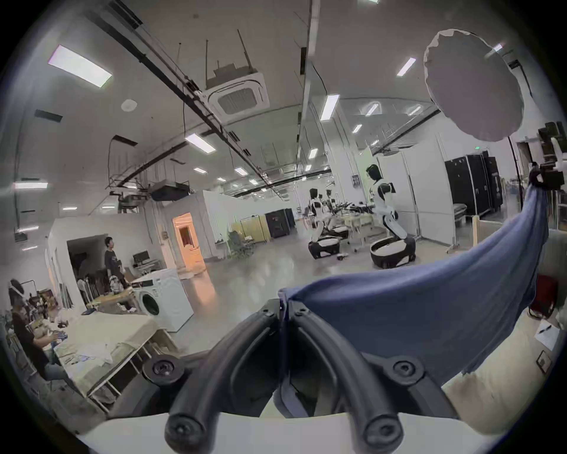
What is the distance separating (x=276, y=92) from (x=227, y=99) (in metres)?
3.091

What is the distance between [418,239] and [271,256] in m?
4.043

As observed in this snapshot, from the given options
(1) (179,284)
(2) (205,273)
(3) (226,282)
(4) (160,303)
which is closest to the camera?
(4) (160,303)

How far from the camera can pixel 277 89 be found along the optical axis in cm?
406.7

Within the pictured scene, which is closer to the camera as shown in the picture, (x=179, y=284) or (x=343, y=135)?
(x=179, y=284)

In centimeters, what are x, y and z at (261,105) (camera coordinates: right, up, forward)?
(-41.4, 228.6, 259.5)

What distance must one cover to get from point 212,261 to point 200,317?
467.1 cm

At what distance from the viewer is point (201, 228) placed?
21.307ft

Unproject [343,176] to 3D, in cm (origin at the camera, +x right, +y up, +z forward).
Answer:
(204.2, 176.6, 537.7)

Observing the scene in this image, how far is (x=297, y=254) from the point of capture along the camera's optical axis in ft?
14.953

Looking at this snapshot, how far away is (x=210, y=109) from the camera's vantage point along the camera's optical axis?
2248 mm

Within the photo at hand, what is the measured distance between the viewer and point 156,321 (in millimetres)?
1198

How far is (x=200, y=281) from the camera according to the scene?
13.592ft

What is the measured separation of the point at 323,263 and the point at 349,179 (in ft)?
11.197

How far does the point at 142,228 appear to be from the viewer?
18.571 feet

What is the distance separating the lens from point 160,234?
6075 mm

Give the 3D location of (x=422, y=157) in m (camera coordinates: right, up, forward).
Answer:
(2.336, 1.190, 2.030)

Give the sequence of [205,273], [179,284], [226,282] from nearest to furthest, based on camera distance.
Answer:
[179,284]
[226,282]
[205,273]

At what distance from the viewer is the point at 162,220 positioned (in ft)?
20.701

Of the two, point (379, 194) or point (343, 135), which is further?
point (343, 135)

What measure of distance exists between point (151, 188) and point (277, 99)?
555.0cm

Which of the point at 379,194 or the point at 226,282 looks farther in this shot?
the point at 226,282

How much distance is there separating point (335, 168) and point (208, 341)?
19.231 feet
